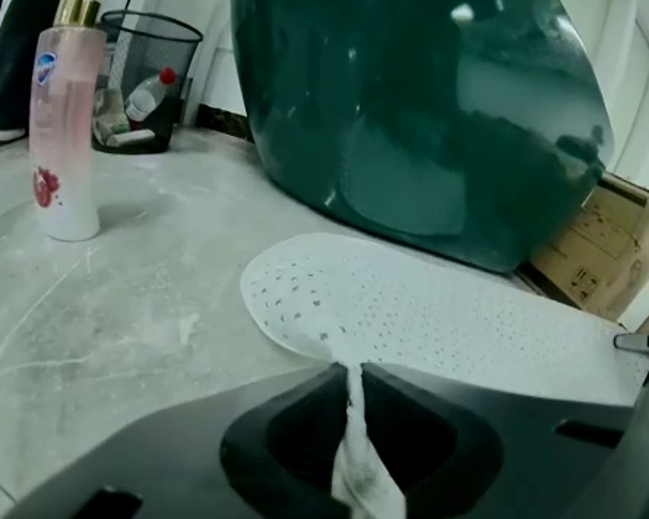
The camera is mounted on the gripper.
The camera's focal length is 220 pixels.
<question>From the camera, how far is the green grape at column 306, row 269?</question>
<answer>This image doesn't seem to have a green grape in it.</answer>
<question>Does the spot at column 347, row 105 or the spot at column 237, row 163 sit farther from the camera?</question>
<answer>The more distant is the spot at column 237, row 163.</answer>
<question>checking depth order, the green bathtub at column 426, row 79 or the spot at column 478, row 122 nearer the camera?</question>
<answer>Looks like the green bathtub at column 426, row 79.</answer>
